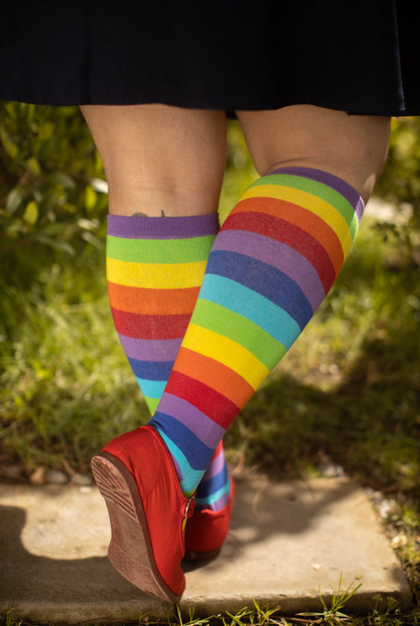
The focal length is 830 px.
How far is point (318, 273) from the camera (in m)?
0.918
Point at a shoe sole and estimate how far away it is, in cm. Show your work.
Position in the image: (128, 528)
Endpoints: (102, 452), (157, 597)
Size in the image = sqrt((157 - 102)^2 + (597 - 452)^2) = 155 px
True size ≈ 17.4 cm
Depth = focal length * true size / size in the image = 830 * 17.4 / 155 = 93.2 cm
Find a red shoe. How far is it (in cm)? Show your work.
Position in the image: (144, 512)
Endpoints: (128, 433), (164, 599)
Size in the image = sqrt((164 - 128)^2 + (599 - 433)^2) = 170 px
True size ≈ 19.1 cm
Depth = focal length * true size / size in the image = 830 * 19.1 / 170 = 93.3 cm
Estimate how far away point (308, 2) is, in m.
0.874
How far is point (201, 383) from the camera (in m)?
0.925
